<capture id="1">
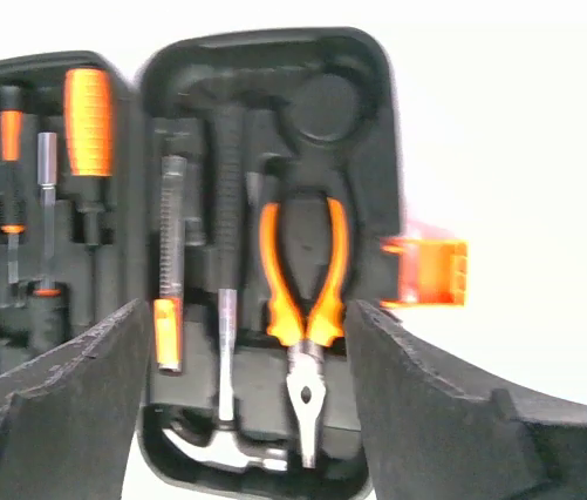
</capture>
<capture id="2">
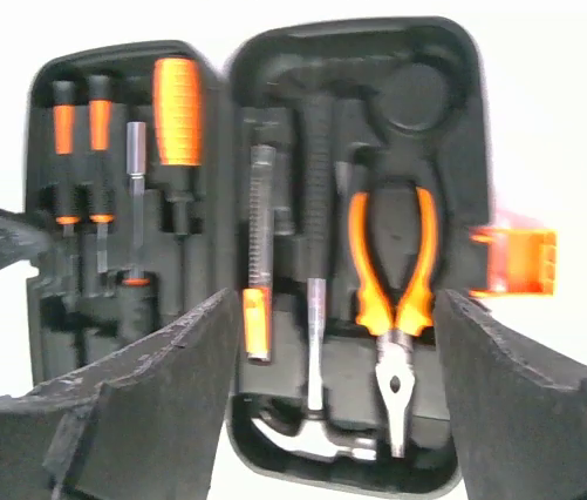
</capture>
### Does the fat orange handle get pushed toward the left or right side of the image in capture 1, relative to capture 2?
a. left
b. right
a

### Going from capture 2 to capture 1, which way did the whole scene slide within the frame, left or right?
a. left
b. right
a

